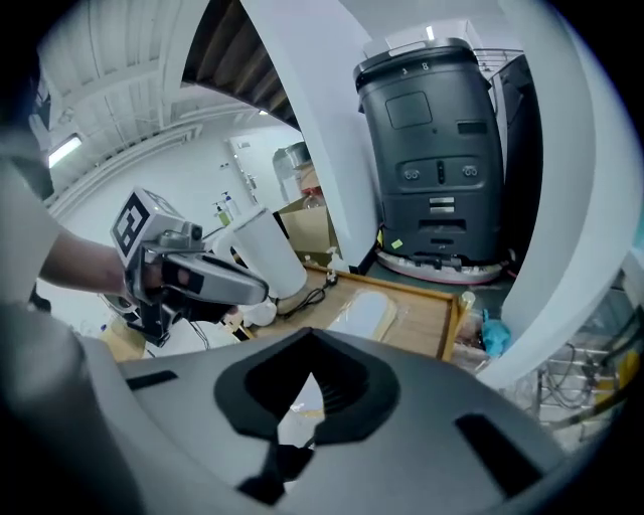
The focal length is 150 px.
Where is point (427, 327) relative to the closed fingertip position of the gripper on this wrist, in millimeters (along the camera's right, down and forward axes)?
(214, 77, 121)

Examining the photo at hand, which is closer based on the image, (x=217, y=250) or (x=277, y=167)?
(x=217, y=250)

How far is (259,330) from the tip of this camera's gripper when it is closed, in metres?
0.341

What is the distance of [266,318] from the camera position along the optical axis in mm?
378

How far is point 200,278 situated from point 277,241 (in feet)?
0.969

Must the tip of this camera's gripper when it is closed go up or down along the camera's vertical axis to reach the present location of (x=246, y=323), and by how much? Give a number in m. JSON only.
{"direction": "down", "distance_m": 0.136}

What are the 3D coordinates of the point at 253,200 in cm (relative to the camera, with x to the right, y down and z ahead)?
(-131.1, -120.4, 302.7)

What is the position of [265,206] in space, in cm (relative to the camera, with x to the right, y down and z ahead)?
(-12.5, -12.7, 36.6)

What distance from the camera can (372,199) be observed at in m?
0.912

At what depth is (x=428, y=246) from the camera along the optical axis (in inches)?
24.67

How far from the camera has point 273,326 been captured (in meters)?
0.378

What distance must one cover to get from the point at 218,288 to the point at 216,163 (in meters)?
3.454

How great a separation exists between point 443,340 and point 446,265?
0.585 metres

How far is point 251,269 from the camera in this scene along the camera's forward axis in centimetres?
39.9

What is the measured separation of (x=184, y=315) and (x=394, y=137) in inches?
31.07

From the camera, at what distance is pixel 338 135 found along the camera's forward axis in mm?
608

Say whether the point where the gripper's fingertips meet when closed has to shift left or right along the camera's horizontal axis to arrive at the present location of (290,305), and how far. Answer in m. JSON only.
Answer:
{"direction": "left", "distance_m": 0.063}

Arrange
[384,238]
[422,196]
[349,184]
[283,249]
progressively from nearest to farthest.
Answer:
[283,249] < [422,196] < [349,184] < [384,238]

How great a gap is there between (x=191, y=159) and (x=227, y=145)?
785 millimetres

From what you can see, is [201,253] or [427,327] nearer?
[201,253]

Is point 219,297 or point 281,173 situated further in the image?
point 281,173

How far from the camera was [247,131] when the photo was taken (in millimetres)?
2595

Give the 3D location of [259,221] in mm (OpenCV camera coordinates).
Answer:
(-133, -85, 350)

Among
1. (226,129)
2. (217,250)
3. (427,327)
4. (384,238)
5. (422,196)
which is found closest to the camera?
(427,327)

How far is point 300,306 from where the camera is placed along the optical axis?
397 millimetres

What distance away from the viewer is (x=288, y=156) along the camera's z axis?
1.632 m

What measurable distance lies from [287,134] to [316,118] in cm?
369.8
